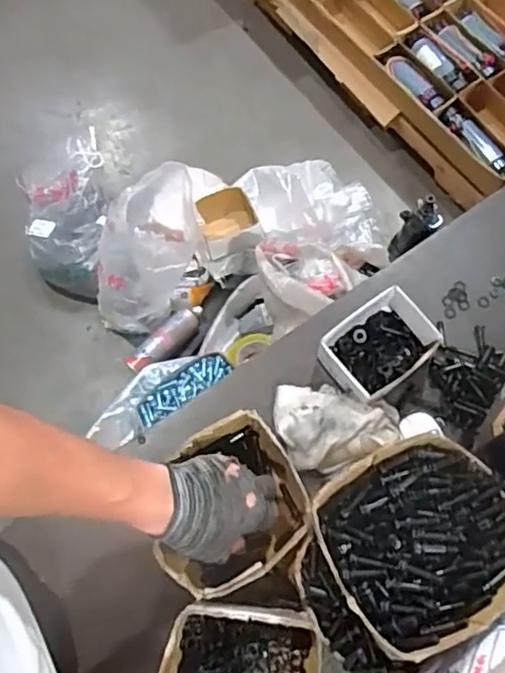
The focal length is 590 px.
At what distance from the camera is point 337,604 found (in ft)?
1.82

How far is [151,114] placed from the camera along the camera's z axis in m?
1.85

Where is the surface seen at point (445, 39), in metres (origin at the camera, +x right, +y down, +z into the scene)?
(0.519, -0.799, 1.458)

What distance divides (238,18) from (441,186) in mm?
841

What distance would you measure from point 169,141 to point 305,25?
0.56 m

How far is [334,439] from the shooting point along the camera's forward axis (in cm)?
64.4

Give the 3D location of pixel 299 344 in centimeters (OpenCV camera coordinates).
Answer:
(6.0, 0.4, 70.7)

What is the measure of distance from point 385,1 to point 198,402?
4.426 feet

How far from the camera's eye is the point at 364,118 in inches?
63.32

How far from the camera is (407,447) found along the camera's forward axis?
21.29 inches

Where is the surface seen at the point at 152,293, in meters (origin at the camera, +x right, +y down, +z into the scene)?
(-0.213, -0.107, 1.328)

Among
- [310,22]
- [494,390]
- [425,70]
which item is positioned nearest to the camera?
[494,390]

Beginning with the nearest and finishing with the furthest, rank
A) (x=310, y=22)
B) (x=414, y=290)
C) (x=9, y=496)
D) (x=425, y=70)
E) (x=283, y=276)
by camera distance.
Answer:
(x=9, y=496) < (x=414, y=290) < (x=283, y=276) < (x=425, y=70) < (x=310, y=22)

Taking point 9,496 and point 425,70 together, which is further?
point 425,70

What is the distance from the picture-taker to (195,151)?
1845 millimetres

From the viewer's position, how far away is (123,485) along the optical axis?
492 millimetres

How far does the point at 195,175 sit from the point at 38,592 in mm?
1141

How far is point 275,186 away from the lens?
142.9 centimetres

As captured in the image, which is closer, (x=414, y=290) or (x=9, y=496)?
(x=9, y=496)

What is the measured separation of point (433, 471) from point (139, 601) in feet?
1.09

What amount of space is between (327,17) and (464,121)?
0.52 m

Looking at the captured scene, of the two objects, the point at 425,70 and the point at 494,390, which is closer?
the point at 494,390

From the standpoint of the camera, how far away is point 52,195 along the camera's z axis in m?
1.44
